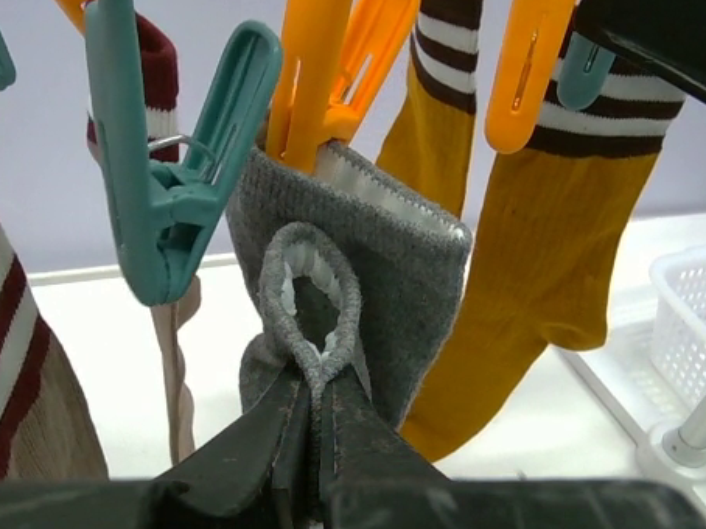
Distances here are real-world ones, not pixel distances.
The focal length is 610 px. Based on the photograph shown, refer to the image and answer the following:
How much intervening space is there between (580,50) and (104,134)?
0.158 meters

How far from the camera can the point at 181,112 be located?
0.558 meters

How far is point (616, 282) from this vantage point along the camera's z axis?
2.266ft

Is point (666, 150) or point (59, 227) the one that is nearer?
point (59, 227)

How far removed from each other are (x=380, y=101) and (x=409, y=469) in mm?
560

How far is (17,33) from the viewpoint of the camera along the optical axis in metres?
0.476

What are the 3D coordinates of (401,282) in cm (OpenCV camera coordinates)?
(1.1, 0.4, 13.7)

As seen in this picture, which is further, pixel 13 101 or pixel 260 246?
pixel 13 101

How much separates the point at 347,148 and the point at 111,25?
6.2 cm

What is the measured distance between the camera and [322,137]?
13.8 centimetres

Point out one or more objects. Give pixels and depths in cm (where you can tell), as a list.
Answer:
- orange clip [318, 49]: 12.4 cm
- grey sock [363, 273]: 14.0 cm
- teal clip [178, 157]

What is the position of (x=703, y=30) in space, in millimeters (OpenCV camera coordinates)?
(87, -58, 155)

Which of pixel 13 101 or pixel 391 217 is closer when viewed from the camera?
pixel 391 217

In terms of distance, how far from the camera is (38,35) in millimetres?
480

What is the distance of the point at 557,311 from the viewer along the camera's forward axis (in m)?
0.315

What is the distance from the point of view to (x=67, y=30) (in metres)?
0.486

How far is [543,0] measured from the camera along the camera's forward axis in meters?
0.165

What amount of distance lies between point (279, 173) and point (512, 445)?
1.433ft
